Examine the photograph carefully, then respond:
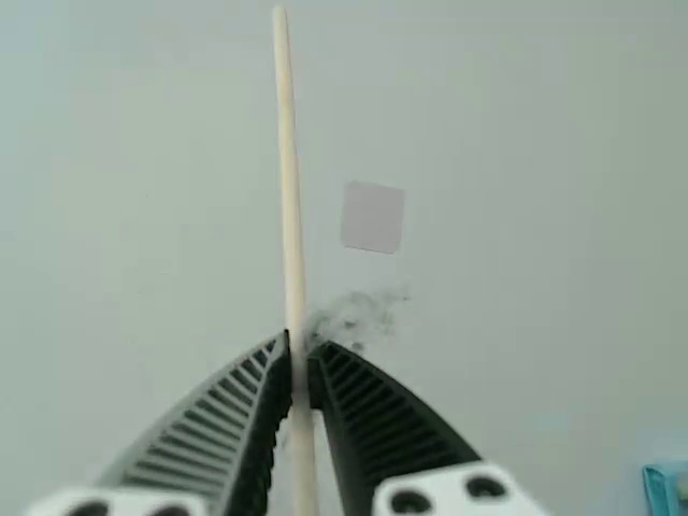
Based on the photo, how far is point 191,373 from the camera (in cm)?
34.3

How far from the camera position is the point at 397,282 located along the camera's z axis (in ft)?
1.272

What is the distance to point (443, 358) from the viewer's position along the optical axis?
15.39 inches

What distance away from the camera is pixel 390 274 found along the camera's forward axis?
387 millimetres

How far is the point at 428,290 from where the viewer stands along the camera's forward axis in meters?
0.391
